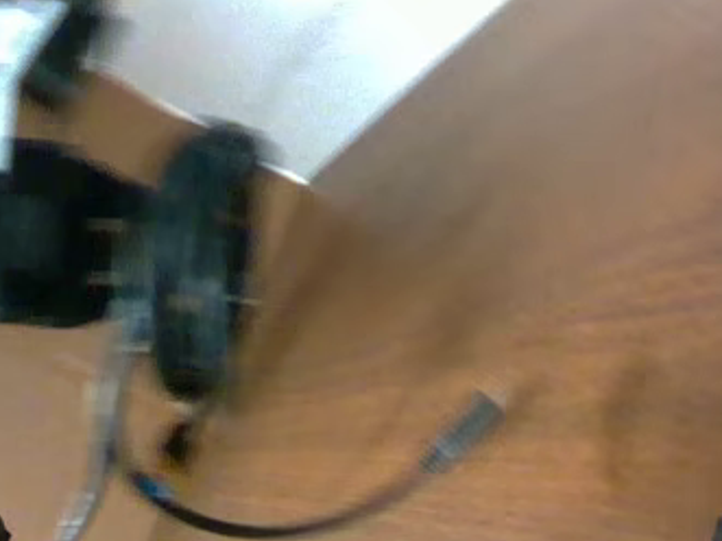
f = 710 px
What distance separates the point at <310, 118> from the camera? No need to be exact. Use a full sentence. The z-distance from the camera to the point at <310, 118> is 997 millimetres.
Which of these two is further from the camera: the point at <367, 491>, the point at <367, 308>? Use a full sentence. Of the point at <367, 491> and the point at <367, 308>, the one sitting further away is the point at <367, 308>.
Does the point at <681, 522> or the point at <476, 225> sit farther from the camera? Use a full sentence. Between the point at <476, 225> and the point at <681, 522>, the one that lies farther from the camera is the point at <476, 225>.
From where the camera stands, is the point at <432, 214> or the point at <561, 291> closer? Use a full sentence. Weighing the point at <432, 214> against the point at <561, 291> for camera distance, the nearer is the point at <561, 291>.
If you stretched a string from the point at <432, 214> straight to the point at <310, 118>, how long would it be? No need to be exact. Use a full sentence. Taking depth into account, the point at <432, 214> and the point at <310, 118> are 501 millimetres apart.
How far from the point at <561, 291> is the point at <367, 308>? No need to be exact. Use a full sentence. As the crow flies, the point at <367, 308> to the point at <561, 291> is 245 millimetres.
